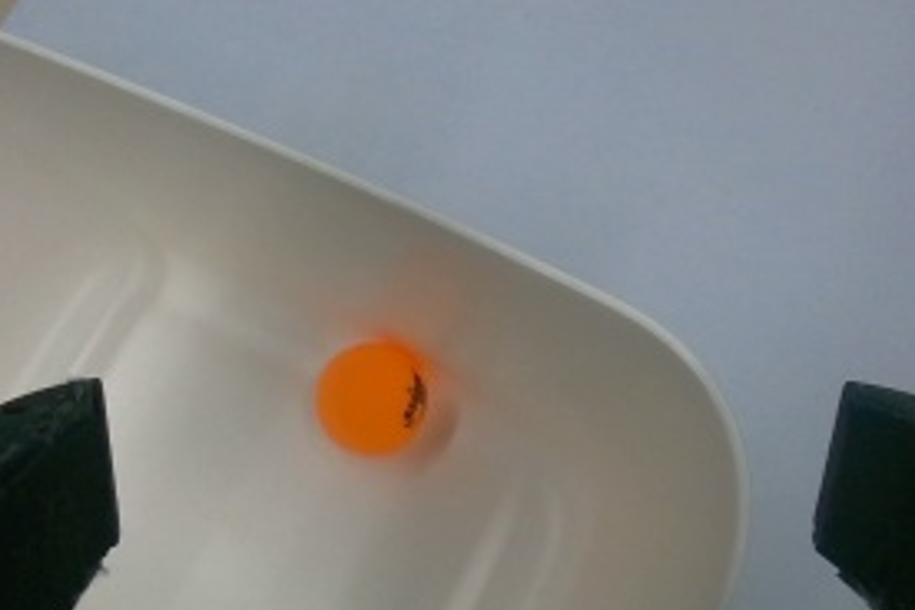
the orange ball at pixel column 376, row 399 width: 40 mm
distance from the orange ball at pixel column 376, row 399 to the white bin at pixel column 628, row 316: 135 mm
